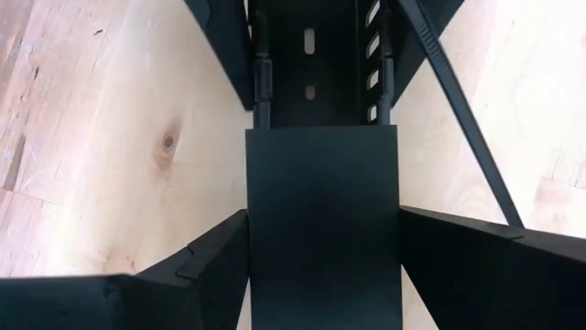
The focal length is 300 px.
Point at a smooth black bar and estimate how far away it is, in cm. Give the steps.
Position in the image: (322, 172)
Endpoints: (249, 231), (396, 227)
Apparent size = sqrt((396 - 249)^2 + (231 - 227)^2) = 147 px
Physical size: about 4.7 cm
Depth = focal length * physical size / apparent size = 300 * 4.7 / 147 = 9.6 cm
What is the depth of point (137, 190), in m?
0.144
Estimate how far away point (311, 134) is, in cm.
9.4
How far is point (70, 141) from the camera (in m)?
0.143
